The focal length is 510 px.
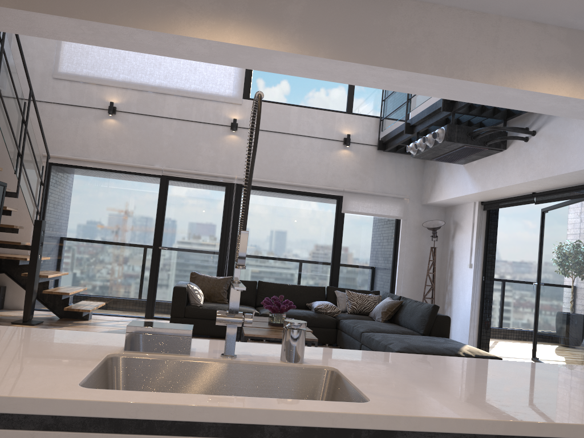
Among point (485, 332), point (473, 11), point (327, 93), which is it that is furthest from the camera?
point (327, 93)

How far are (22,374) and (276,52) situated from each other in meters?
2.28

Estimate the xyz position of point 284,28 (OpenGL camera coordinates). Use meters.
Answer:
(-0.04, 1.15, -2.93)

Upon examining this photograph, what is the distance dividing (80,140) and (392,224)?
15.5ft

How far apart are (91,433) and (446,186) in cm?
654

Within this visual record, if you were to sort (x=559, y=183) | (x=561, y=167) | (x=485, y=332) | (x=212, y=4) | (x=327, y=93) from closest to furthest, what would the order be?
(x=212, y=4)
(x=561, y=167)
(x=559, y=183)
(x=485, y=332)
(x=327, y=93)

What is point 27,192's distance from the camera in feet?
18.5

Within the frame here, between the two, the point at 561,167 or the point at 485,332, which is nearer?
the point at 561,167

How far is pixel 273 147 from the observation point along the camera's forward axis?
7479 mm

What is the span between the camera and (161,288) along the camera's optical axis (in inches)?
284

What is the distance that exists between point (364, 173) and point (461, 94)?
434 cm

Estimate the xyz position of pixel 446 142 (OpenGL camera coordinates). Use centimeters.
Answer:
(170, 93, -556)

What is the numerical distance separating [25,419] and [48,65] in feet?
23.4

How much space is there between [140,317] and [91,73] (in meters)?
3.51

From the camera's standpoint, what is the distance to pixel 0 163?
687 centimetres

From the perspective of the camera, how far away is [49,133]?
6.99 meters

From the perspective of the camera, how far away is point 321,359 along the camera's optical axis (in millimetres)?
1727

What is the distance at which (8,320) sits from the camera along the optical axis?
5.94m

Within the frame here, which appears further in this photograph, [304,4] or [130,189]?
[130,189]

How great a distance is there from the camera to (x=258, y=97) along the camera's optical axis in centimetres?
142

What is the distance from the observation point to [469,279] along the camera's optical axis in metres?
6.92

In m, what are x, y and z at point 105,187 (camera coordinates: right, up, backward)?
(-2.63, 0.56, -7.14)

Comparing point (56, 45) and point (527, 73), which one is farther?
point (56, 45)
